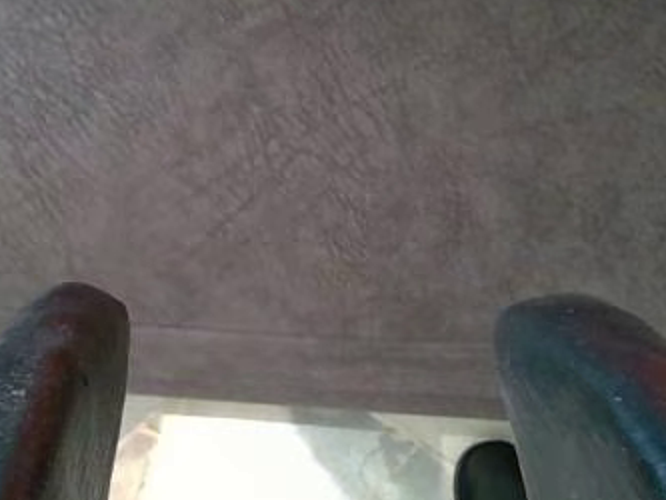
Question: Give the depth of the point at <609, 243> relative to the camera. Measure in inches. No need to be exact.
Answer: 9 in.

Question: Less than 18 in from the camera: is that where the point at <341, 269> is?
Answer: Yes.

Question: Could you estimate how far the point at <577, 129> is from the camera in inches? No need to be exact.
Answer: 9 in.

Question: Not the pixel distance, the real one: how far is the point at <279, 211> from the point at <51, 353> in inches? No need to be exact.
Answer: 7 in.

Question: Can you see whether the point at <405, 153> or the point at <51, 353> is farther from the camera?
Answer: The point at <405, 153>.

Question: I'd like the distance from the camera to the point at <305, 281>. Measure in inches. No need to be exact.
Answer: 10 in.

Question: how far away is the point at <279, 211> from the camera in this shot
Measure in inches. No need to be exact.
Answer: 10 in.

